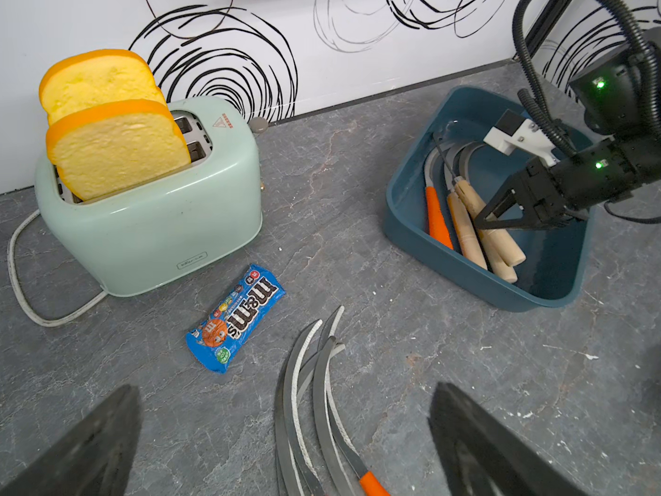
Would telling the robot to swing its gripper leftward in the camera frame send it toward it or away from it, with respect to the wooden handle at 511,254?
away from it
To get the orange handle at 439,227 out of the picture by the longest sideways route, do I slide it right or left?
left
